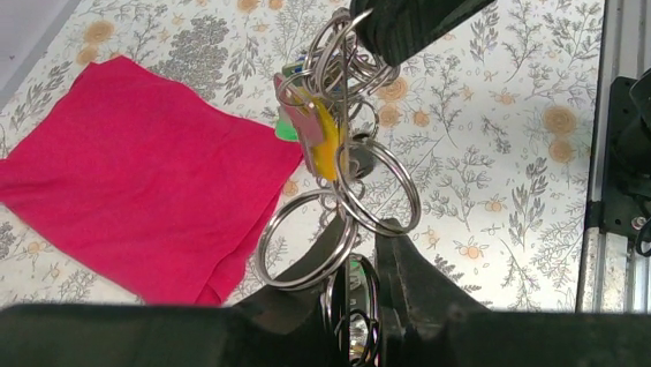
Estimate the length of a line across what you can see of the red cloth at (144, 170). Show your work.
Real size ~ 22.7 cm
Endpoints: (95, 270), (186, 88)
Size in pixels = sqrt((186 - 95)**2 + (270 - 88)**2) = 203 px
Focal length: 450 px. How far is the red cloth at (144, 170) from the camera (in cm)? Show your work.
Depth = focal length * real size / size in pixels = 450 * 22.7 / 203 = 50.3 cm
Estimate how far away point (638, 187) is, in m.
0.47
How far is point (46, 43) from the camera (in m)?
0.60
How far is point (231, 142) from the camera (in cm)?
50.5
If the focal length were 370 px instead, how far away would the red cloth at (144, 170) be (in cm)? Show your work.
Depth = focal length * real size / size in pixels = 370 * 22.7 / 203 = 41.4 cm
